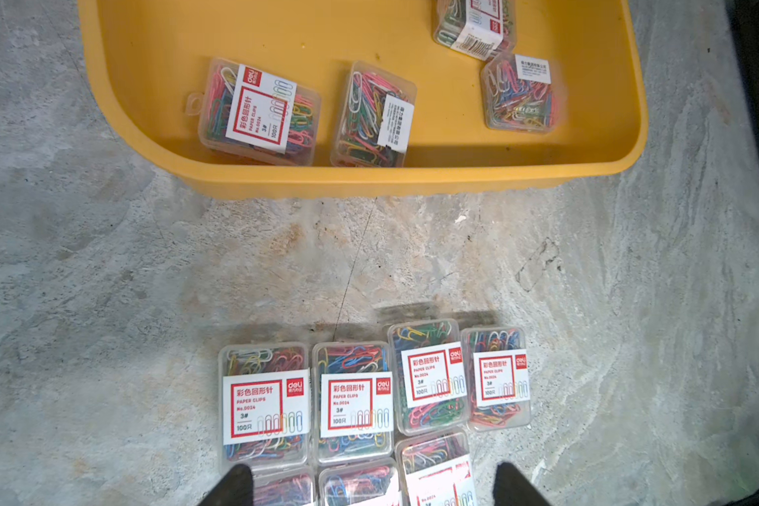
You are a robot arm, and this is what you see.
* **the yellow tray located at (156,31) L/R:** left
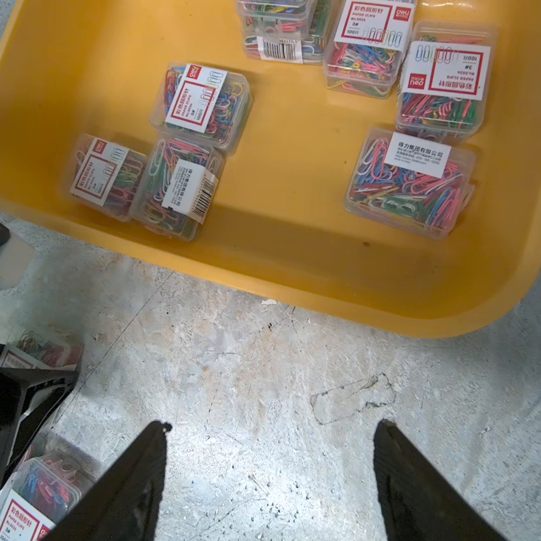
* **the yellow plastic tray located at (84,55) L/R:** left
